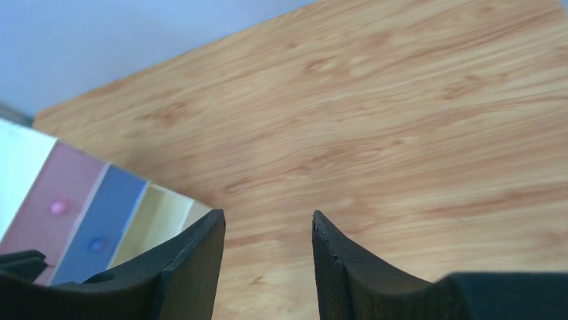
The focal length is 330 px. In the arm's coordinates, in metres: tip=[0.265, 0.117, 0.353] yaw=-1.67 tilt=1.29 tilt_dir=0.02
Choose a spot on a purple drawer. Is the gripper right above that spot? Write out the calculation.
Purple drawer: pixel (42, 230)
Where the gripper would land: (370, 285)
Offset right in the image ~ -0.359 m
Offset up in the image ~ 0.055 m
Image right, in the arm's axes = (cos(yaw), sin(yaw)) = (cos(-1.67), sin(-1.67)) = (-0.099, -0.995)
Image up, in the arm's axes = (-sin(yaw), cos(yaw)) = (0.995, -0.099)
Move = offset right * image right + offset up * image up = -0.359 * (-0.099, -0.995) + 0.055 * (0.995, -0.099) = (0.090, 0.352) m
New position = tip + move = (0.265, 0.117) + (0.090, 0.352) = (0.355, 0.469) m
Length of the move = sqrt(0.090**2 + 0.352**2) = 0.363 m
Lined up (within 0.02 m)? 0.363 >= 0.02, so no
